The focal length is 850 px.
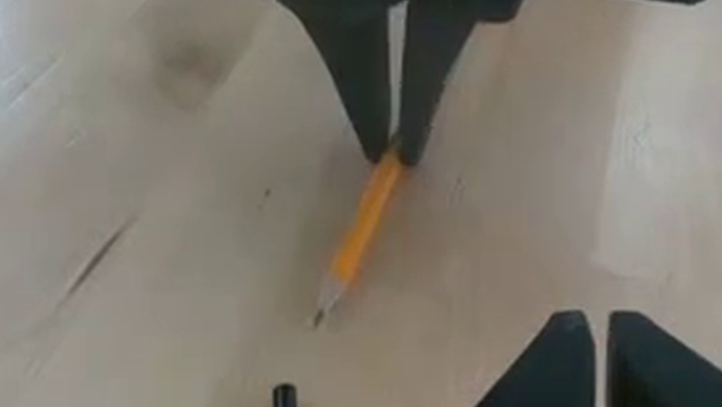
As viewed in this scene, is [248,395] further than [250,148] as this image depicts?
No

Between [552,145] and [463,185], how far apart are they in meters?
0.039

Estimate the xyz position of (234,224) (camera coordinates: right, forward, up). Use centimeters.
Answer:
(-3.8, 27.8, -0.7)

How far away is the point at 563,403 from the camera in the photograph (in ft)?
0.248

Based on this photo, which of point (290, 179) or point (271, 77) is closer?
point (290, 179)

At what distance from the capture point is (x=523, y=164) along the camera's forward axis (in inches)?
11.63

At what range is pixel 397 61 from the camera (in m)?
0.327

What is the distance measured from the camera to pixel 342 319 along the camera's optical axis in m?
0.254

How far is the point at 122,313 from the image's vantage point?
0.257m

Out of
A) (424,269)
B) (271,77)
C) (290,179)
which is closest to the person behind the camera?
(424,269)

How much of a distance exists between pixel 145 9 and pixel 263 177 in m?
0.101

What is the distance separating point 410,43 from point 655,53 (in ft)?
0.435

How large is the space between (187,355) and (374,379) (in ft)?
0.169

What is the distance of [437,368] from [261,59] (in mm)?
147

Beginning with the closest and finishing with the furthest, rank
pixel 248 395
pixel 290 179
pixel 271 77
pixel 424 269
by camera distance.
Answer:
pixel 248 395, pixel 424 269, pixel 290 179, pixel 271 77

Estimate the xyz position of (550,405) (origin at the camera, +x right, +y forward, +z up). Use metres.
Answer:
(0.017, 0.075, -0.018)

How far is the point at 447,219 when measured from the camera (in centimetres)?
27.9

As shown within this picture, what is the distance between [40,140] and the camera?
0.993 ft

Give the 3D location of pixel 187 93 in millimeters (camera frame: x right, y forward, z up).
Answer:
(-59, 318, 39)

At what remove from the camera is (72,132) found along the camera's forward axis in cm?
30.5

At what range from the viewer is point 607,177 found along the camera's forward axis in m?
0.291

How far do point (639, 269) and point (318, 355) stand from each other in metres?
0.104

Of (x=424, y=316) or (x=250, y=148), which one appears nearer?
(x=424, y=316)
